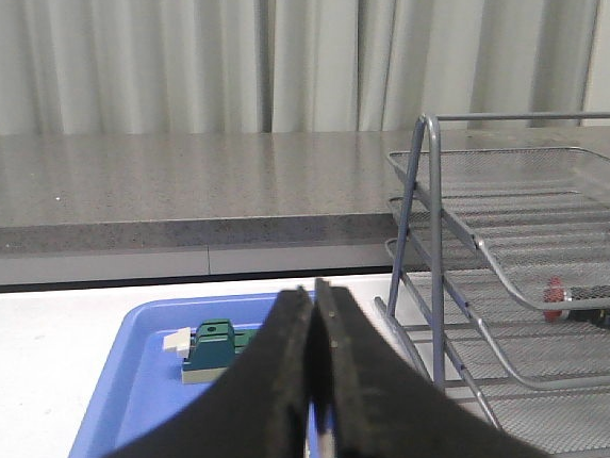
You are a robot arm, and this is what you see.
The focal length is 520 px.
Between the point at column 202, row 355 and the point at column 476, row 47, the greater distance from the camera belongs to the point at column 476, row 47.
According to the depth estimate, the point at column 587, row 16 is 116.6 centimetres from the camera.
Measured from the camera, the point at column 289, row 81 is 117.1 centimetres away.
